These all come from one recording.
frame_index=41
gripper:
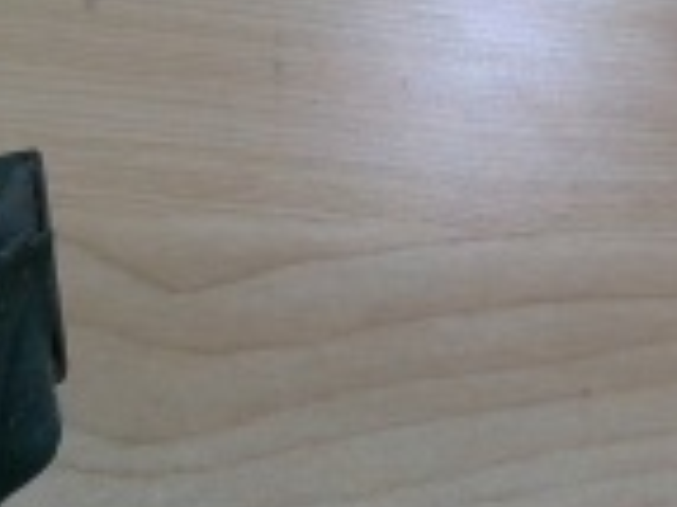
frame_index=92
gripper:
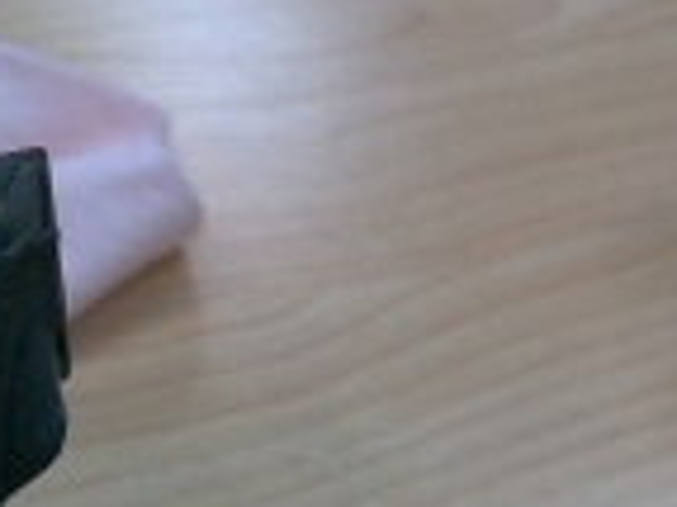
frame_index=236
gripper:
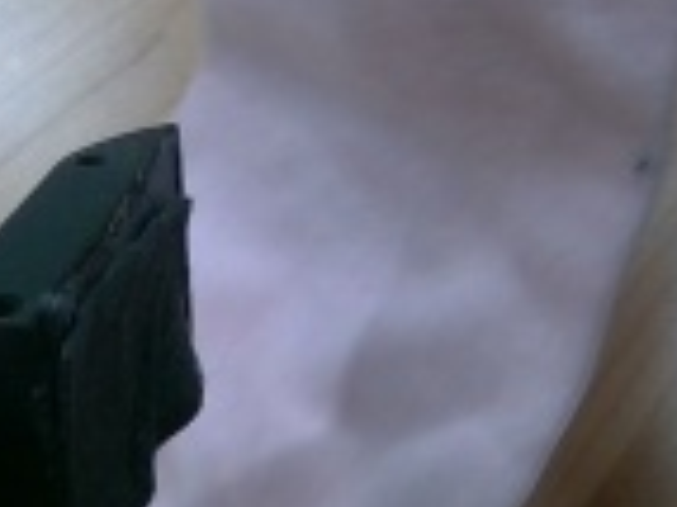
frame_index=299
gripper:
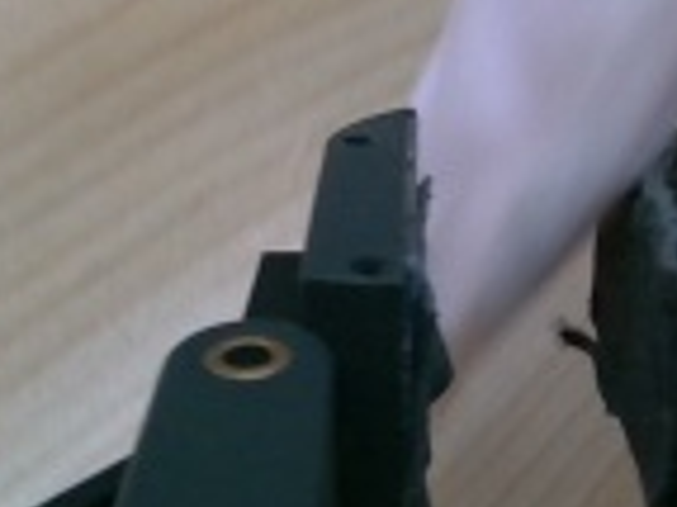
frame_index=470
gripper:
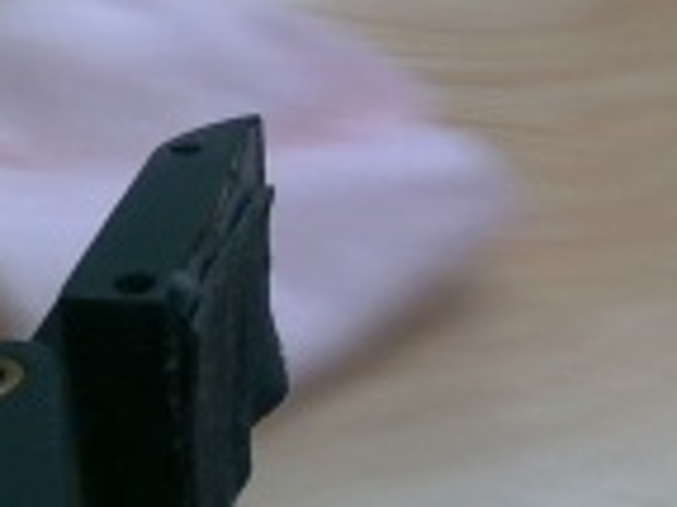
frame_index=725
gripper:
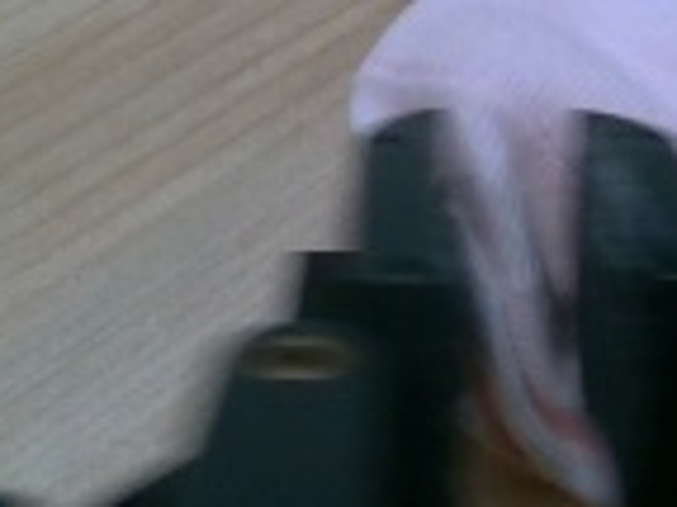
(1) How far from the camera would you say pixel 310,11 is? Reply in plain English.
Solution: The z-distance from the camera to pixel 310,11 is 14.4 centimetres.
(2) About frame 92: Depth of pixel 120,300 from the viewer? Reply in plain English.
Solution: The image puts pixel 120,300 at a depth of 20.5 centimetres.
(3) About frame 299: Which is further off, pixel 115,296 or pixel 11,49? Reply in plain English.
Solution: Depth comparison of pixel 115,296 and pixel 11,49: the farther is pixel 11,49.
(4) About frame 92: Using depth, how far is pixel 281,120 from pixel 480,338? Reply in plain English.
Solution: Taking depth into account, pixel 281,120 and pixel 480,338 are 7.9 centimetres apart.
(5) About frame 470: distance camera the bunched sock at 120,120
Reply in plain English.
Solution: Relative to the camera, the bunched sock at 120,120 sits at a depth of 17.8 centimetres.
